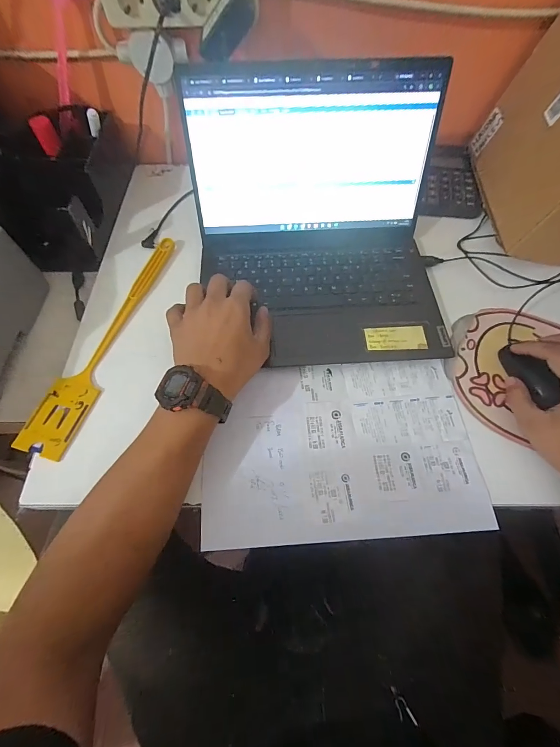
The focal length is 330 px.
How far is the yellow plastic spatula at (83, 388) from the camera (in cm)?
43.9
